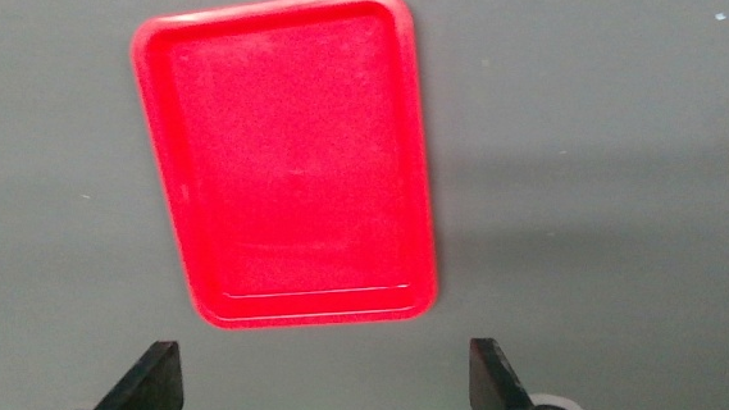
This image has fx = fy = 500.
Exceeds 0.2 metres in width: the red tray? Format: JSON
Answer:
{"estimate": true}
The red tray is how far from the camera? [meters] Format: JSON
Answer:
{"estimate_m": 0.497}
